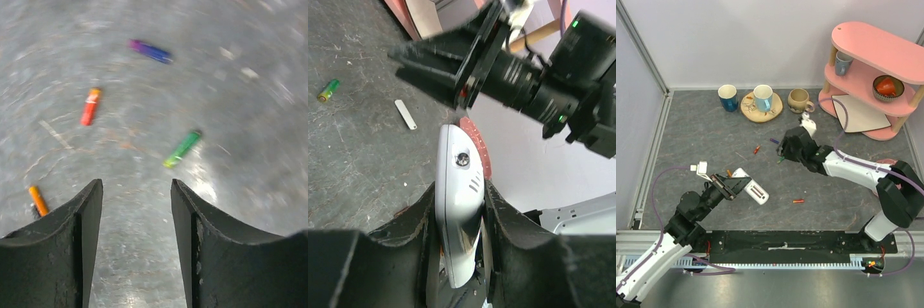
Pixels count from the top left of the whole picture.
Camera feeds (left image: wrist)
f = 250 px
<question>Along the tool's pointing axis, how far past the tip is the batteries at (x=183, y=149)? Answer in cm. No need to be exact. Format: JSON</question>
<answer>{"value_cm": 7}</answer>
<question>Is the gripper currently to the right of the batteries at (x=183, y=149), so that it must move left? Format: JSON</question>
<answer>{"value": false}</answer>
